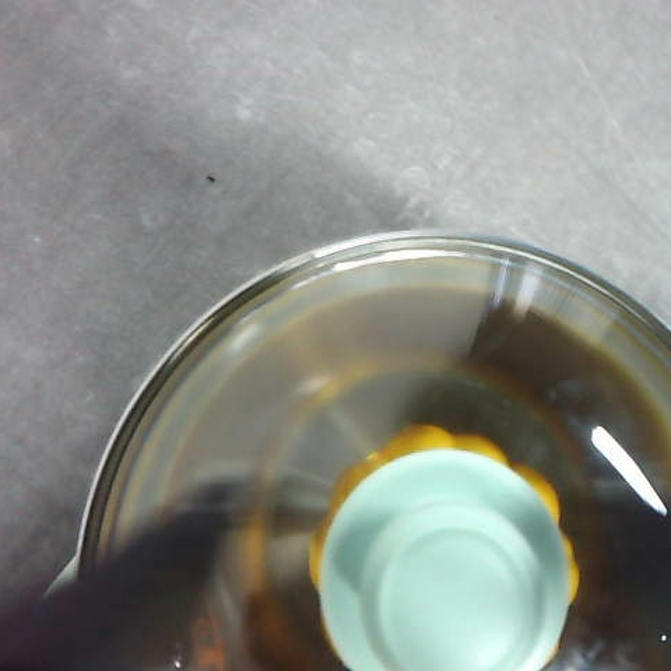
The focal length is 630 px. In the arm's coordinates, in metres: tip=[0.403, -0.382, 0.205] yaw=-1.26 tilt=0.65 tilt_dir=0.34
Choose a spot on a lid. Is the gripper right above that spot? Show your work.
Lid: at (369, 338)
Going straight down, the gripper lands at: (426, 489)
Gap right in the image ≈ -0.015 m
Gap up in the image ≈ 0.041 m
Image right, in the arm's axes = (cos(yaw), sin(yaw)) = (cos(-1.26), sin(-1.26)) = (0.306, -0.952)
Image up, in the arm's axes = (-sin(yaw), cos(yaw)) = (0.952, 0.306)
Move = gap right × image right + gap up × image up = -0.015 × (0.306, -0.952) + 0.041 × (0.952, 0.306) = (0.034, 0.027) m
New position = tip + move = (0.403, -0.382) + (0.034, 0.027) = (0.437, -0.355) m
Distance to move = √(0.034² + 0.027²) = 0.043 m
Lined up (within 0.02 m)? 0.043 ≥ 0.02, so no
